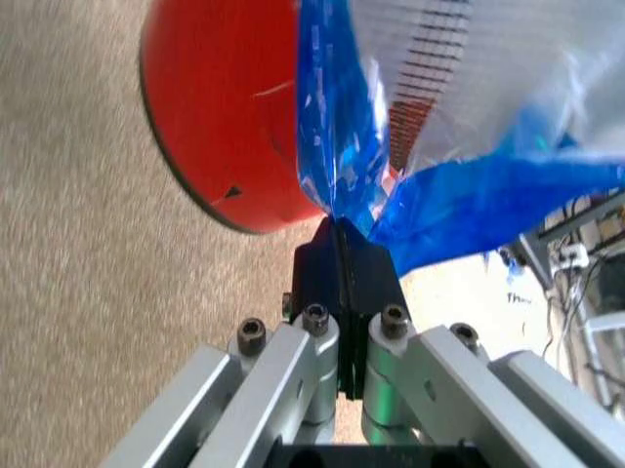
Input: What depth would a depth sensor at the camera report for the surface at x=20, y=359?
Output: Roughly 241 mm.
Input: How much farther away does the surface at x=216, y=257 sit than the surface at x=381, y=396?
Output: Depth difference is 281 mm.
Input: how far away is the surface at x=376, y=329 from the camera in this shot
Output: It's roughly 94 mm from the lens.
